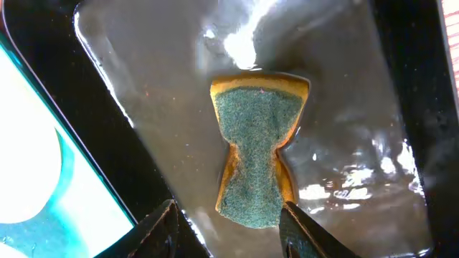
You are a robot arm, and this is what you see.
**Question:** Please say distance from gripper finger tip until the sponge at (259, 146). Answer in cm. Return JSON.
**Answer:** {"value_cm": 4.6}

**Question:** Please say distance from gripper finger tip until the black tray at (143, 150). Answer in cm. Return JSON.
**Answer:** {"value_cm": 10.7}

